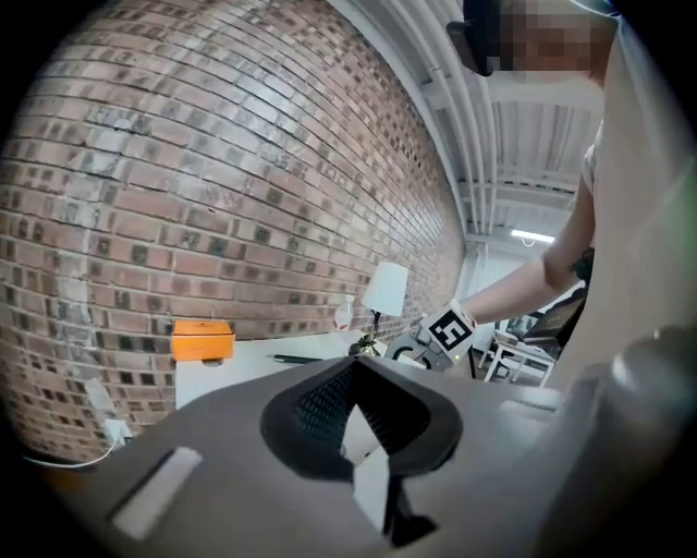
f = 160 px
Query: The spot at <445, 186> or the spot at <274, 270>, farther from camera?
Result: The spot at <445, 186>.
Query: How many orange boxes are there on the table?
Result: Just one.
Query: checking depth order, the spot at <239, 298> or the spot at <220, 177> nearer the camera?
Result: The spot at <220, 177>.
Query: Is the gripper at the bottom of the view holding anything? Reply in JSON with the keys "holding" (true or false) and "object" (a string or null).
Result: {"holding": false, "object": null}
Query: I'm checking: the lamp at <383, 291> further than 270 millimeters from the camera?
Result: Yes.
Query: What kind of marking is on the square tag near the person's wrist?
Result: It has a blocky black-and-white pattern, like a fiducial marker.
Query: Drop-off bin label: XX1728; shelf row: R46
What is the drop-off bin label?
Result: XX1728
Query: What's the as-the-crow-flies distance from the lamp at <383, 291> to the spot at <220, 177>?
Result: About 601 millimeters.
